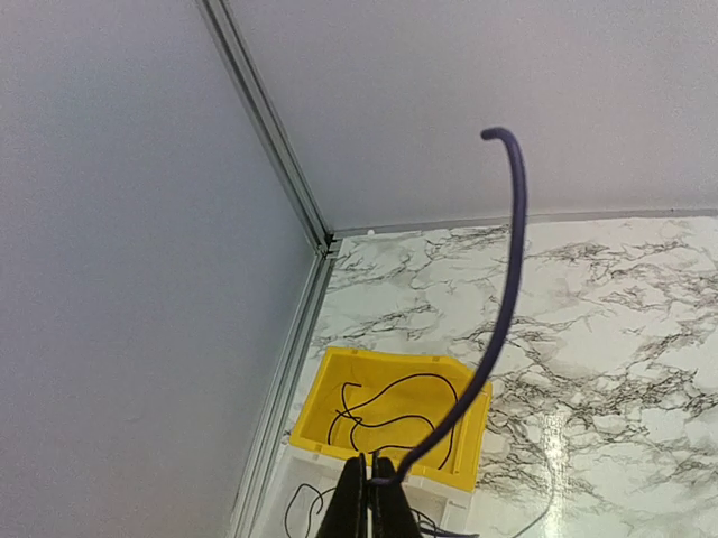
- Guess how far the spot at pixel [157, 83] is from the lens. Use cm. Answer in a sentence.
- The spot at pixel [157, 83] sits about 34.6 centimetres away.
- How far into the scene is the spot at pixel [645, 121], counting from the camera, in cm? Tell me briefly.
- Roughly 40.8 centimetres from the viewpoint.
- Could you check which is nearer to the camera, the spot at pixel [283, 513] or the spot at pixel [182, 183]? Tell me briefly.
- The spot at pixel [283, 513], I think.
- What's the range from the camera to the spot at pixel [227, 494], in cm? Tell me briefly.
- Roughly 41.7 centimetres from the viewpoint.
